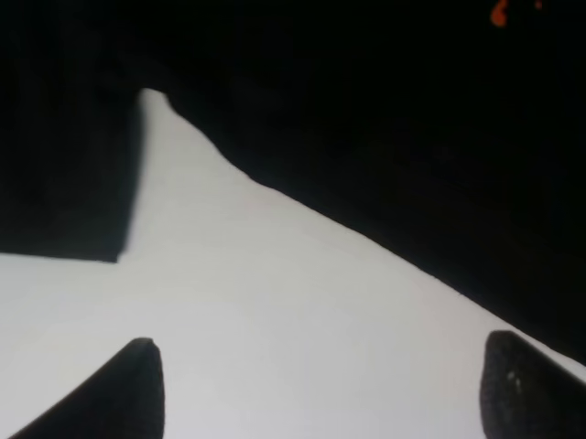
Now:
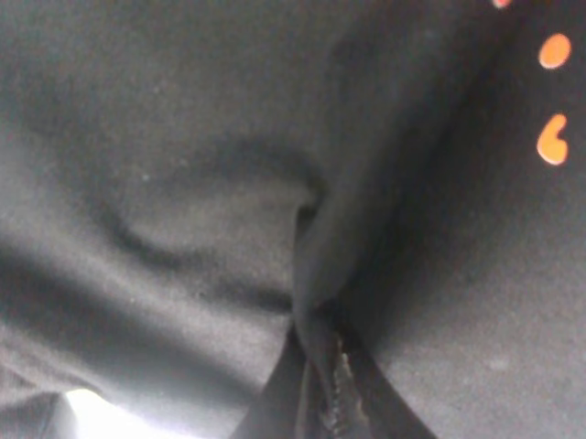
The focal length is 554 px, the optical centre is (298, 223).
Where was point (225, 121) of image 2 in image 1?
out of view
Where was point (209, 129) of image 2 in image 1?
out of view
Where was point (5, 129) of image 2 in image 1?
out of view
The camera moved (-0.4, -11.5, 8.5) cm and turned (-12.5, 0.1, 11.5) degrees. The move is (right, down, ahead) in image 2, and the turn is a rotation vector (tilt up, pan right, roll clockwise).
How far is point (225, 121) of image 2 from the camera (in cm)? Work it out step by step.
Match in image 1: out of view, so can't triangulate
Depth by eye: about 11.5 cm
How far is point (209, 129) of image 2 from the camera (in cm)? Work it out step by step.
Match in image 1: out of view, so can't triangulate
Depth by eye: about 11.6 cm
